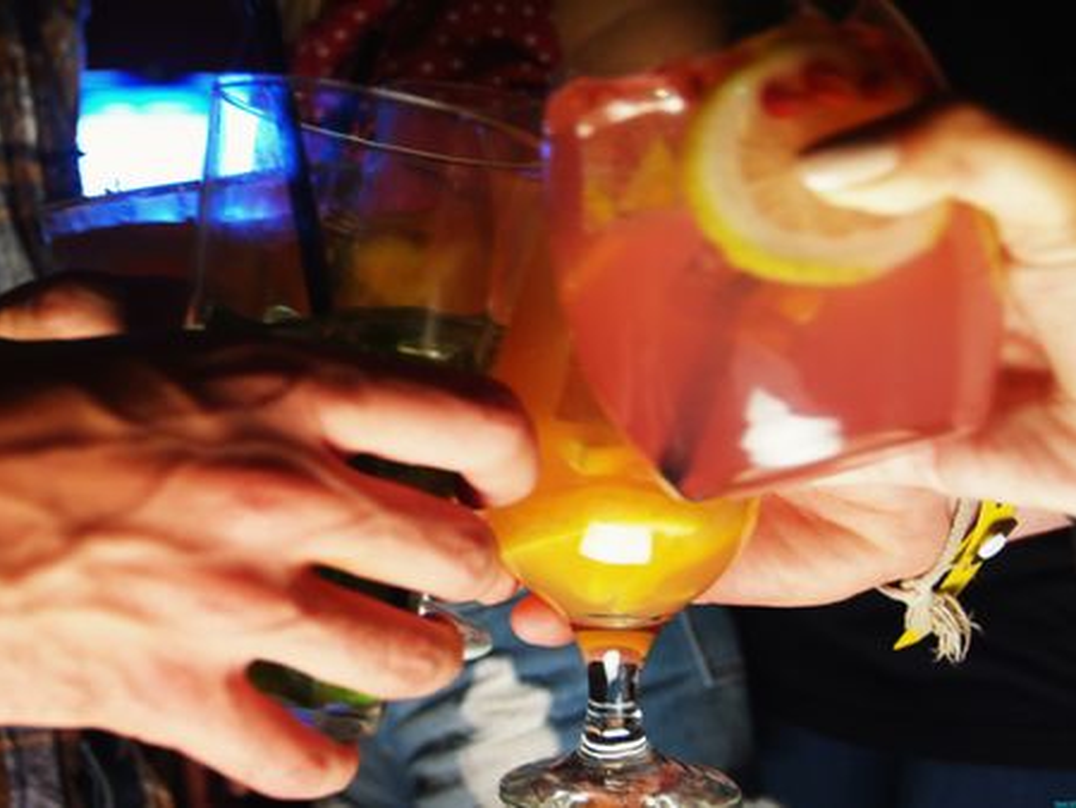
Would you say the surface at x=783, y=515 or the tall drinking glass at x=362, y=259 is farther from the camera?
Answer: the surface at x=783, y=515
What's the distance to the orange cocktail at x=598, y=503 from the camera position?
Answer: 0.587 m
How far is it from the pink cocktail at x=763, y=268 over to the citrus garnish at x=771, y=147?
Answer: 0.026 m
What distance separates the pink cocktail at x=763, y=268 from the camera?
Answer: 0.506 m
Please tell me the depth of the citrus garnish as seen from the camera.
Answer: 0.497 m
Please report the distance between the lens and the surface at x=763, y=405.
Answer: 0.523 m
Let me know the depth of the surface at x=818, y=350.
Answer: 0.515 m
